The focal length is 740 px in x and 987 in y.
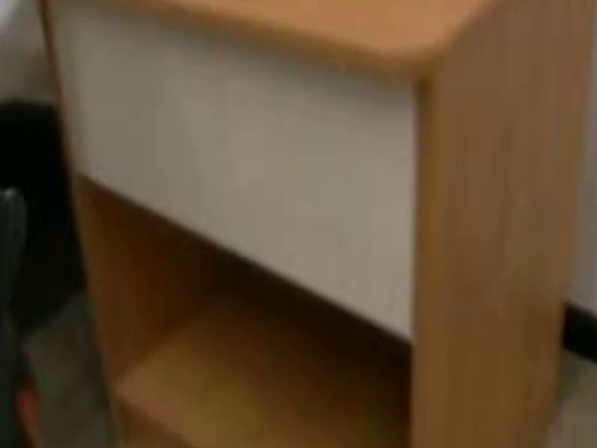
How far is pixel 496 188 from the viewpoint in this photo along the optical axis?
542mm

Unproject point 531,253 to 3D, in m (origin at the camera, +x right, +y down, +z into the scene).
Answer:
(0.201, 0.019, 0.643)

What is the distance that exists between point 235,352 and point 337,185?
14.86 inches

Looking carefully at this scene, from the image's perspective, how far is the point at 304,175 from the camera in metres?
0.507

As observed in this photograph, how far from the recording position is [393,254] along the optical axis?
0.486 metres

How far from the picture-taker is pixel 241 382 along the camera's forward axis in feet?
2.618

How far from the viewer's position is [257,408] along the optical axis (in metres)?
0.772

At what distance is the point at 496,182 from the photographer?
1.769 feet

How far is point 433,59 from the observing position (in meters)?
0.419

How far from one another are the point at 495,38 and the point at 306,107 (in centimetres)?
12.8

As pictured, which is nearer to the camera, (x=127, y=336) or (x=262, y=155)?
(x=262, y=155)

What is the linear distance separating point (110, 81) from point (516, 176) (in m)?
0.332

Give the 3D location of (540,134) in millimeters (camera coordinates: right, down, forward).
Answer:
(194, -54, 599)

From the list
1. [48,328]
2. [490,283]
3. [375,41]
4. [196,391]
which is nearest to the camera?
[375,41]

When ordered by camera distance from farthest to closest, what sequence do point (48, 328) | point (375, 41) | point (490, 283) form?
point (48, 328)
point (490, 283)
point (375, 41)

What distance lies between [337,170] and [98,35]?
235 millimetres

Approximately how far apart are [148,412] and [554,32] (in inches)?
19.27

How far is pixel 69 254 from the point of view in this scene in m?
1.029

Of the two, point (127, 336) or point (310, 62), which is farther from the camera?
point (127, 336)

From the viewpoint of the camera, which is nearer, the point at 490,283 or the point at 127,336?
the point at 490,283

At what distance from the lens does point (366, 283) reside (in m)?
0.509

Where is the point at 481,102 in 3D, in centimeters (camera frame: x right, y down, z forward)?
(11.9, -5.9, 48.4)

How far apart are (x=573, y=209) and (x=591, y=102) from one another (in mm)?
108
